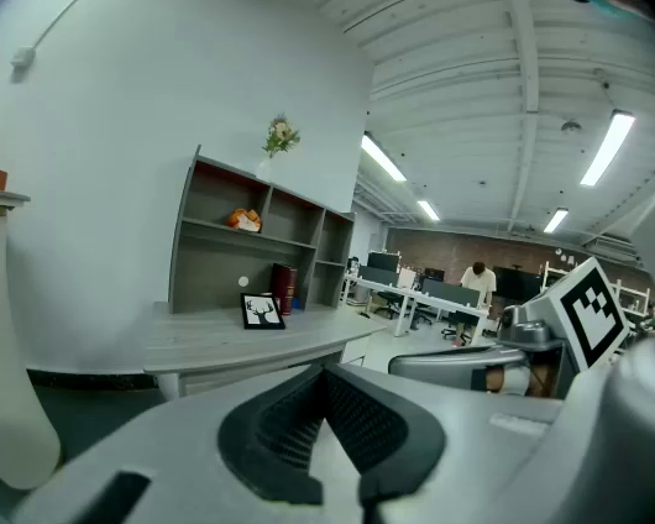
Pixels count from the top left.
Q: What's the camera depth reading for the surface at 309,120?
a. 93.5 cm
b. 23.2 cm
c. 46.6 cm
A: a
Q: Estimate the real-world distance between the surface at 413,277 and the surface at 223,205.
a. 987.9 cm
b. 434.3 cm
c. 287.9 cm
d. 655.0 cm
A: c
Q: Looking from the camera, how much further away is the surface at 439,293 than the surface at 273,323?
a. 107.9 cm
b. 181.3 cm
A: b
Q: Is the surface at 182,376 at less than 15 cm from the camera?
a. Yes
b. No
A: b
